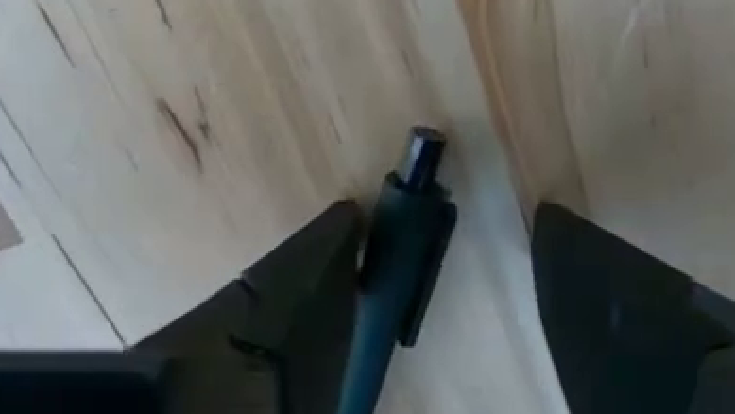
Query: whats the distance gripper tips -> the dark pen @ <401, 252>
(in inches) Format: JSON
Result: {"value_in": 0.6}
